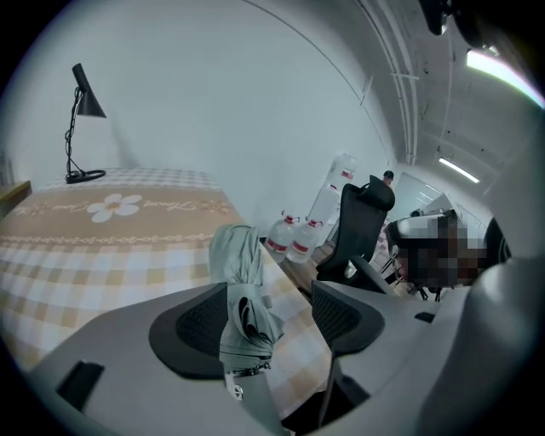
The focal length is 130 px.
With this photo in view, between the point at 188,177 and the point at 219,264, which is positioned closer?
the point at 219,264

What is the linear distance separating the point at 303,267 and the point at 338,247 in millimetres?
775

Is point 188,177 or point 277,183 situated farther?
point 277,183

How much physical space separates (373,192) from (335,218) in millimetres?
1071

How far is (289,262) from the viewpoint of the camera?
1.36 metres

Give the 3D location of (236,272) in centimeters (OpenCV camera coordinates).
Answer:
(-4.5, 6.8, 15.0)

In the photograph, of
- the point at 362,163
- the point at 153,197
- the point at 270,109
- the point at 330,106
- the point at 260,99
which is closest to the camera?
the point at 153,197

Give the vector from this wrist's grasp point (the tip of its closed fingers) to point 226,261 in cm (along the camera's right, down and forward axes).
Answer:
(-6.9, 0.5, 5.1)

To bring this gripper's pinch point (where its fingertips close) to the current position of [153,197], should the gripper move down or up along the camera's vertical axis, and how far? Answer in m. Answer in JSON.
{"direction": "up", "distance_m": 0.122}

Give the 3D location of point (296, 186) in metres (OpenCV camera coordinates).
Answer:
(0.260, -0.333, 1.333)

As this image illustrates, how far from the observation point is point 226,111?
2.168 feet

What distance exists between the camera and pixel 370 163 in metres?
1.96

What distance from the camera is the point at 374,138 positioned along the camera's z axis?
1641mm

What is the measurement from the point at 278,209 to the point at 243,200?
1.378ft

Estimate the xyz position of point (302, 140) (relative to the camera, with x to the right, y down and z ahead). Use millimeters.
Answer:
(281, -716, 1069)

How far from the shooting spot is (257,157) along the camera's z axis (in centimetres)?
95.4

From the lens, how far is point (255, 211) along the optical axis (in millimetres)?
1220

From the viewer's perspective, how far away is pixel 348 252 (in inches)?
28.69

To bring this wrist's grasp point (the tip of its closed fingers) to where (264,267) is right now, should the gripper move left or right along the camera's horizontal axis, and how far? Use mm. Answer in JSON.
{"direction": "left", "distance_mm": 24}

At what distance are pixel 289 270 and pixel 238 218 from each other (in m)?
1.06

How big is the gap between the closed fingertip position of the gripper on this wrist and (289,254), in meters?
1.32

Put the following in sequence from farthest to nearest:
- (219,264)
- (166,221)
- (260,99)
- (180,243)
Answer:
(260,99), (166,221), (180,243), (219,264)

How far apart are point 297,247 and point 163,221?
3.980ft

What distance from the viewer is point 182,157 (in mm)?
671

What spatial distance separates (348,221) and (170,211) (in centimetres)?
83.1

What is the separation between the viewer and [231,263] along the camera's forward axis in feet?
0.52

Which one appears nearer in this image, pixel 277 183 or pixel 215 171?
pixel 215 171
